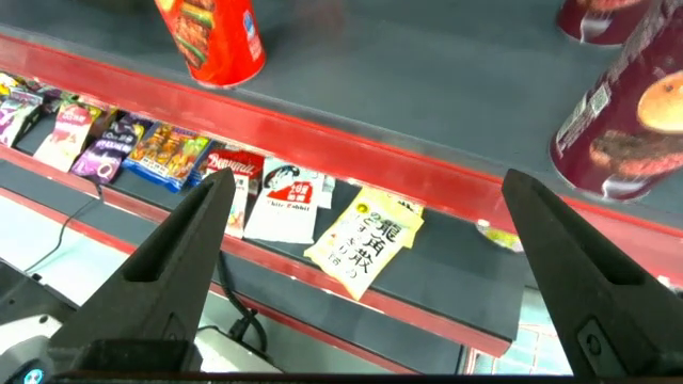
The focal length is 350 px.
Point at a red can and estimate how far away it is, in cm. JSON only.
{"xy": [211, 25], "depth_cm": 23.6}
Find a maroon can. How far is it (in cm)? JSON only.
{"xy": [617, 140], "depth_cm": 18.5}
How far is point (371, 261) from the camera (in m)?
0.611
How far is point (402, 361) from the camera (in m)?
0.907
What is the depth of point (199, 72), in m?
0.273
